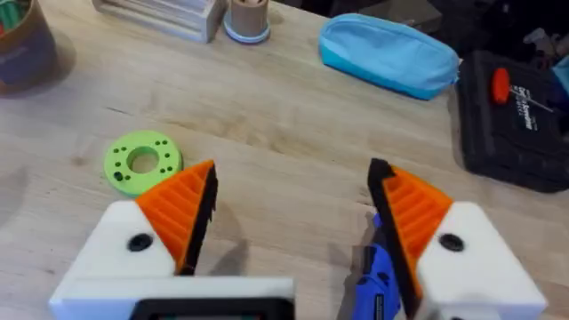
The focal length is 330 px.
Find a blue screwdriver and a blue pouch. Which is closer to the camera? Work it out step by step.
Blue screwdriver: at (378, 276), depth ≈ 38.7 cm
Blue pouch: at (390, 53), depth ≈ 52.5 cm
Depths: 38.7 < 52.5
Answer: blue screwdriver
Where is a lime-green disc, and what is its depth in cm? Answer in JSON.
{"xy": [142, 160], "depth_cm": 41.9}
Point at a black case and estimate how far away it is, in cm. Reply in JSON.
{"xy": [515, 116], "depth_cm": 51.6}
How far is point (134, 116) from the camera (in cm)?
44.7
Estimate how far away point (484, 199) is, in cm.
50.8
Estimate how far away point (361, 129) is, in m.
0.519
